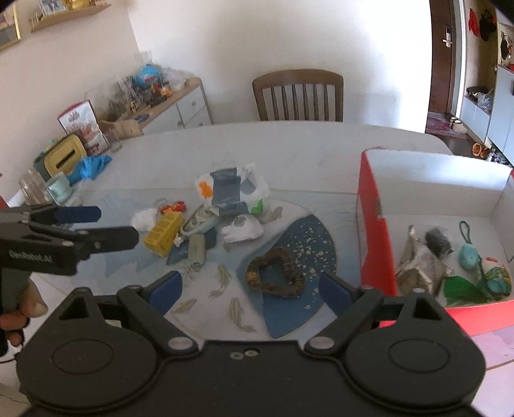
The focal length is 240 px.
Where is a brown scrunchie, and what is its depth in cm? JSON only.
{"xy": [295, 288], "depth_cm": 26.9}
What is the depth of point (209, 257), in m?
0.339
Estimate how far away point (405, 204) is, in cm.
30.6
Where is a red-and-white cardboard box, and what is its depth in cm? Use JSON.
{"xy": [421, 190], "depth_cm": 28.3}
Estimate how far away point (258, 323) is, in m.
0.257
